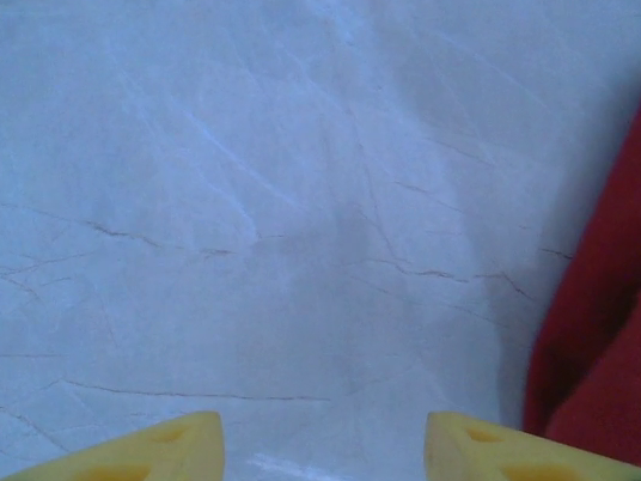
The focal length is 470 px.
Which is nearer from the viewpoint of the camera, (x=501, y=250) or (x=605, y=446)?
(x=605, y=446)

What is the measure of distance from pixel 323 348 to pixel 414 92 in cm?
8.9

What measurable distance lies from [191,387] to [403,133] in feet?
0.358

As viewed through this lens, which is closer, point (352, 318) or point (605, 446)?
point (605, 446)

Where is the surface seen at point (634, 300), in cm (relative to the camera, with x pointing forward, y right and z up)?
(13.4, 9.1, -1.8)

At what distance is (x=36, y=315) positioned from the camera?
0.155 m

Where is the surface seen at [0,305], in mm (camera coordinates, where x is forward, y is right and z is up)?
(155, -107, -22)

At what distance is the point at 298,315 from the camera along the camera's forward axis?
154mm

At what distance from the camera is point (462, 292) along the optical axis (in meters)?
0.154

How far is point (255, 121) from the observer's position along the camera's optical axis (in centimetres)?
15.5

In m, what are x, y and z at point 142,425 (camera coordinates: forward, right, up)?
(0.154, -0.060, -0.062)

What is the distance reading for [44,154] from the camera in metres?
0.155

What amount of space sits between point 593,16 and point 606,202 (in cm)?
6.3

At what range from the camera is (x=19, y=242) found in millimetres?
155

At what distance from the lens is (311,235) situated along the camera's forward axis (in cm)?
15.5

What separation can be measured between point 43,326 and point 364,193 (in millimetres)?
116

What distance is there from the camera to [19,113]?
156mm

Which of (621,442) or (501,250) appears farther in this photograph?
(501,250)

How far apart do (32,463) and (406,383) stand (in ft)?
0.423

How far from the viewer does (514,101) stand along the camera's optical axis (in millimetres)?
154

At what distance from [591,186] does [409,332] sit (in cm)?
7.7
